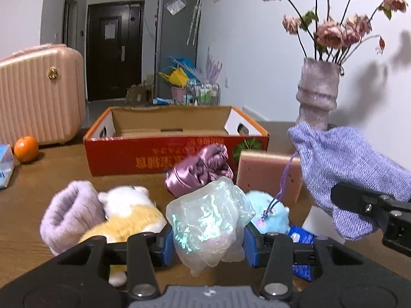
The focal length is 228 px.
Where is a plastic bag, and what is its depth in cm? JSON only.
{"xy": [209, 217], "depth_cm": 13.2}
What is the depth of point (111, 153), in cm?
35.4
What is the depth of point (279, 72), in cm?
117.6
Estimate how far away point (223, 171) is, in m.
0.376
